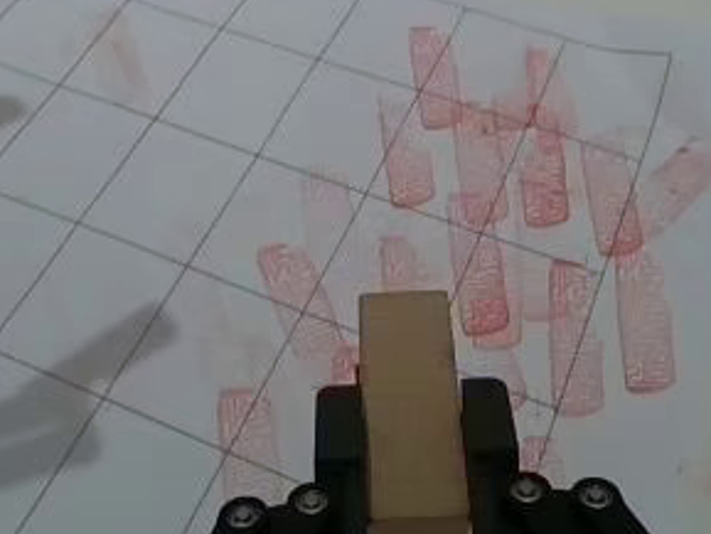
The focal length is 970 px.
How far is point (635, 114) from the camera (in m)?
0.283
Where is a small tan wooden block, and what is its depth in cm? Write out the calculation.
Location: (419, 508)
Edge pixels: (367, 434), (458, 430)
Size in the image = √((458 - 367)² + (434 - 430)²) = 91 px
Real size ≈ 1.5 cm
Distance from the camera = focal length × real size / size in the image = 970 × 1.5 / 91 = 16.0 cm
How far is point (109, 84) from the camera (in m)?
0.285
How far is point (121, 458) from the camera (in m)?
0.227
